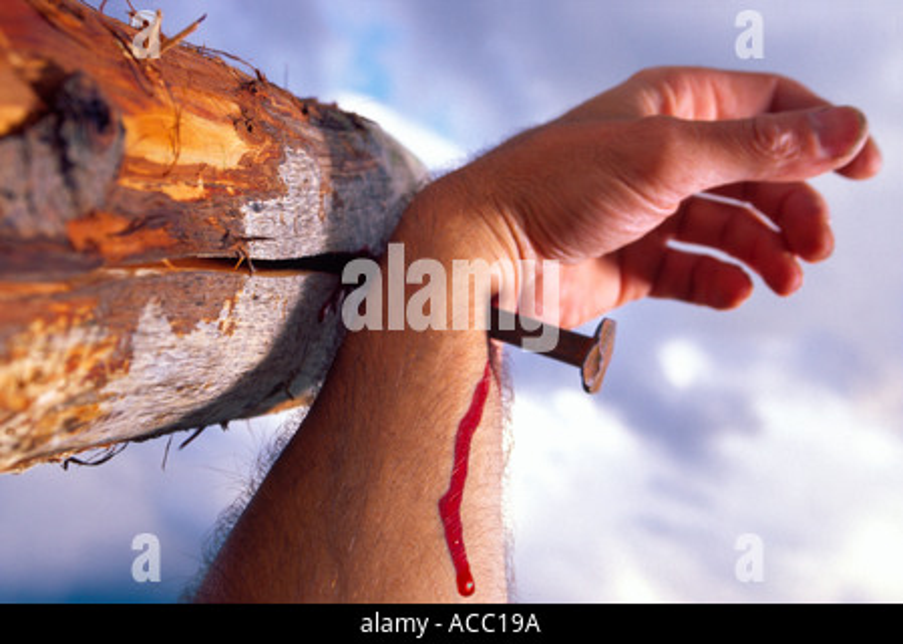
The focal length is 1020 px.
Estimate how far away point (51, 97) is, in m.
0.292
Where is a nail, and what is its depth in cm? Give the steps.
Position in the image: (564, 347)
Opposite edges: (493, 320), (610, 361)
Span in the image = √((610 - 493)² + (361 - 320)²) = 124 px
Actual span ≈ 5.2 cm
Depth = focal length · actual span / span in the image = 1020 · 5.2 / 124 = 42.8 cm
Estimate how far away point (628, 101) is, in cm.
49.1
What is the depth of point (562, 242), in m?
0.446
